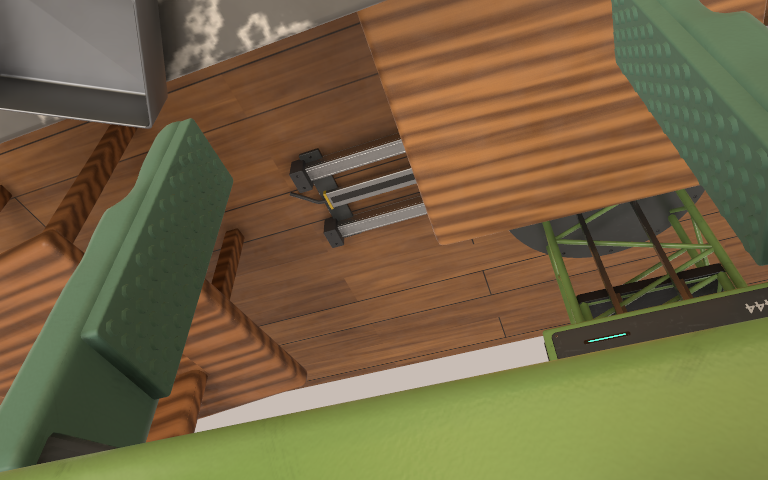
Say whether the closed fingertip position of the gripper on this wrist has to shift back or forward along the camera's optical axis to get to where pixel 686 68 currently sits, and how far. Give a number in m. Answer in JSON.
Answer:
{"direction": "back", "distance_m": 0.048}

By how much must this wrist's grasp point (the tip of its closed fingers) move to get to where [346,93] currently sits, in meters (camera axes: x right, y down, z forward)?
(-0.098, -0.330, 1.269)

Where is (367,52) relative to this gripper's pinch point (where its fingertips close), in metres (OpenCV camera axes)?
(-0.043, -0.409, 1.196)

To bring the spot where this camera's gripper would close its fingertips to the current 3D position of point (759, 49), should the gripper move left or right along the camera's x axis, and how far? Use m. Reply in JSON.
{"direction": "right", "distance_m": 0.055}

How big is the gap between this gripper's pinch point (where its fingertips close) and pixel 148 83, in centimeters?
45.5

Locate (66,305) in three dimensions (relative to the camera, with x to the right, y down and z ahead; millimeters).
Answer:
(-58, 12, 102)

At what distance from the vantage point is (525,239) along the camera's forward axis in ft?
4.620

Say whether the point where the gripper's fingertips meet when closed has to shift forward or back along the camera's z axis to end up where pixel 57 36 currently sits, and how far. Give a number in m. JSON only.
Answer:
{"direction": "forward", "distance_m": 0.403}

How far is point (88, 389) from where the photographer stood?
0.094 meters

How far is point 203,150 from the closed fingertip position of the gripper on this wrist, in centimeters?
5.3

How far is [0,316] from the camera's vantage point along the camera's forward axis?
1.208m

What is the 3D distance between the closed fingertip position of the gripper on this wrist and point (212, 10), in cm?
46.2

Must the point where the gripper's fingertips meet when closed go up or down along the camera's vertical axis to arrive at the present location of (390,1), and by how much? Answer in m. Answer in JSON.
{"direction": "up", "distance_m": 0.288}

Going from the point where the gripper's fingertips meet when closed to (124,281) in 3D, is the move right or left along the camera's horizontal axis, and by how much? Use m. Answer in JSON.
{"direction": "left", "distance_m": 0.052}

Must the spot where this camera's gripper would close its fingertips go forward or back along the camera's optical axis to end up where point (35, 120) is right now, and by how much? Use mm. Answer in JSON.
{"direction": "forward", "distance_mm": 469}

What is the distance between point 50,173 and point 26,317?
522 mm

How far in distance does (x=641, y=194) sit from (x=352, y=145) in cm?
76.8

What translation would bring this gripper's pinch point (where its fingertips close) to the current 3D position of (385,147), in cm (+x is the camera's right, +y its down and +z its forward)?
(0.0, -20.5, 133.4)

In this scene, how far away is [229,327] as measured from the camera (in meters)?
1.247

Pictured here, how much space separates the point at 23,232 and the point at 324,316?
0.981 meters
